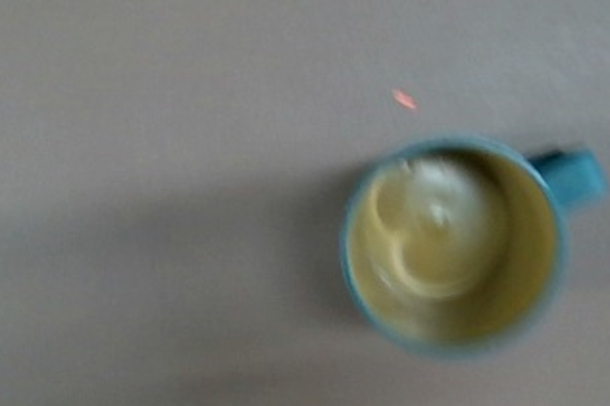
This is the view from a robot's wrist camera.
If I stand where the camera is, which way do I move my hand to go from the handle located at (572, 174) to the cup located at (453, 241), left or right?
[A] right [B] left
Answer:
[B] left
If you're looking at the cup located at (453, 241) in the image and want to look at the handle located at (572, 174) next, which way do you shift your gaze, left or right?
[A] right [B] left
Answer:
[A] right
